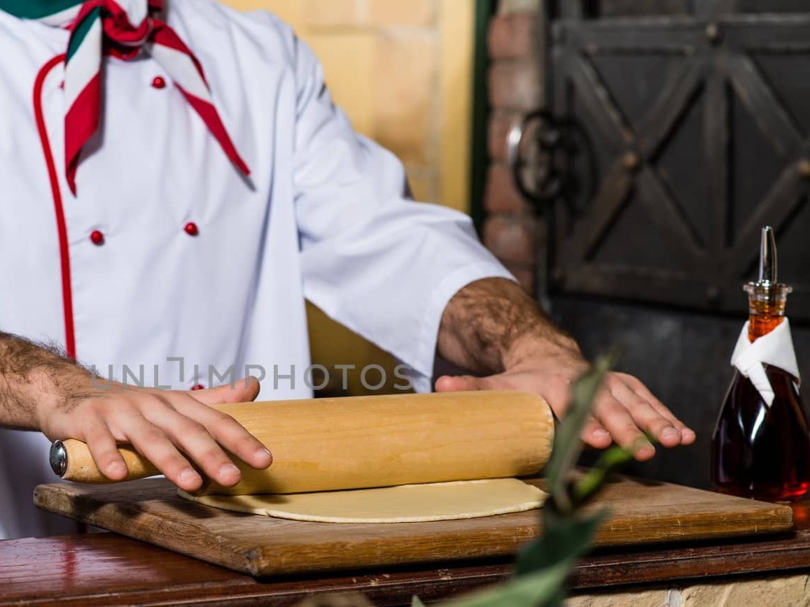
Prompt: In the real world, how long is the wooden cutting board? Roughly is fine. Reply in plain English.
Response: Maybe 0.5 m.

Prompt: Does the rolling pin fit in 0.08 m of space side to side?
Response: Yes

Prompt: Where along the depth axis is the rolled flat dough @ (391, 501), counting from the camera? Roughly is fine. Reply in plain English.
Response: It's roughly 1.3 m from the lens.

